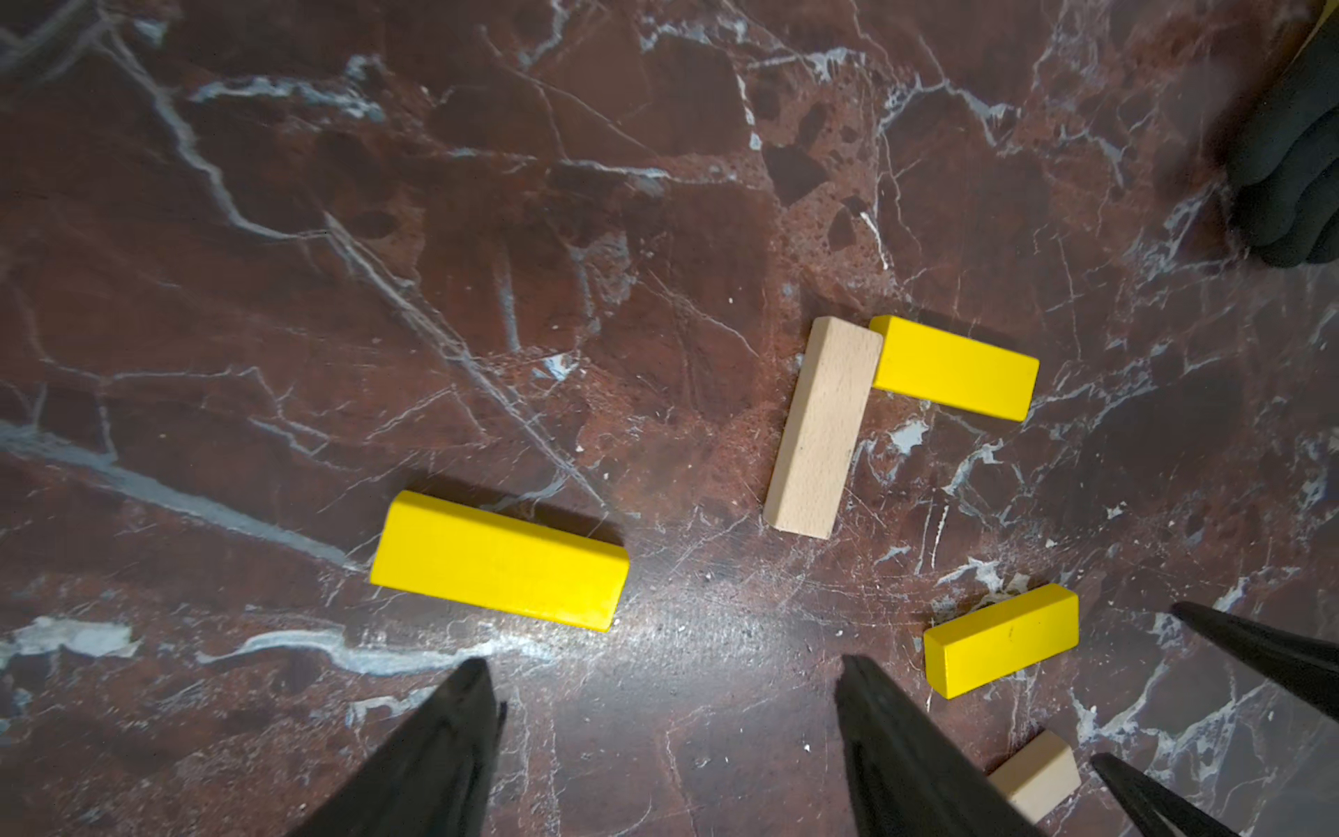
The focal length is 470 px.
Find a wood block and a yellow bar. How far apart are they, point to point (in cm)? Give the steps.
Wood block: pixel (825, 416), depth ≈ 20.5 cm
Yellow bar: pixel (457, 553), depth ≈ 17.2 cm
Gap across the image ≈ 15.3 cm
Depth gap = 20.5 − 17.2 = 3.3 cm
Total distance = √(gap across the image² + depth gap²) = √(15.3² + 3.3²) = 15.7 cm
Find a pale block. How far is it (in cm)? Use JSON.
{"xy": [1034, 780], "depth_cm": 26.7}
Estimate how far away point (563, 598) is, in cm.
18.4
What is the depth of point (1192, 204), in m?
0.27
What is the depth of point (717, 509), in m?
0.21
